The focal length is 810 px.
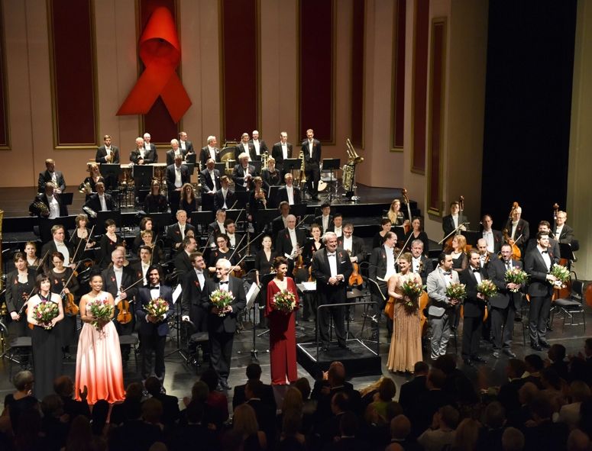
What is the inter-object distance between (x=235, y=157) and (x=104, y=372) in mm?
9017

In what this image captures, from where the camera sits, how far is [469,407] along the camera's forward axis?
6.91m

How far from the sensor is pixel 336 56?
70.3ft

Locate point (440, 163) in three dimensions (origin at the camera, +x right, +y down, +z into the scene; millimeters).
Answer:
(2888, -1238, 16297)

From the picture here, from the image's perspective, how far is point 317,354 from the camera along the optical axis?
1027 centimetres

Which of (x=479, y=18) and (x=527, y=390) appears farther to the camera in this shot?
(x=479, y=18)

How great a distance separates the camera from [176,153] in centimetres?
1753

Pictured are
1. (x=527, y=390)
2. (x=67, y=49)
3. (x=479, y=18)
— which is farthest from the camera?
(x=67, y=49)

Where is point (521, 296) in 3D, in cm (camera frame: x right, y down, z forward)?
(336, 106, 1216)

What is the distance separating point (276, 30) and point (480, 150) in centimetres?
736

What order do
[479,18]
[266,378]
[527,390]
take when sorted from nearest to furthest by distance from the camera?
[527,390], [266,378], [479,18]

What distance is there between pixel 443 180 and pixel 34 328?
30.6 ft

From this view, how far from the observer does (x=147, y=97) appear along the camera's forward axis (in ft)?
66.9

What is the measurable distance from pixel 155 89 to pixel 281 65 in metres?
3.37

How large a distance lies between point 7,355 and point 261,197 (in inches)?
237

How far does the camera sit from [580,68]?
14.6 metres

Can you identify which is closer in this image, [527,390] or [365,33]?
[527,390]

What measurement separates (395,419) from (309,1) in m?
16.6

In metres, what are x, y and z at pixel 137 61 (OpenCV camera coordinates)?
(-3.95, -4.11, 20.38)

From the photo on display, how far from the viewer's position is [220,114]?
21.1 meters

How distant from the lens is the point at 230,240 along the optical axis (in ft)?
43.7

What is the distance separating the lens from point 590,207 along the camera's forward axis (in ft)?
49.4

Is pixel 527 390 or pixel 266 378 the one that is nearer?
pixel 527 390
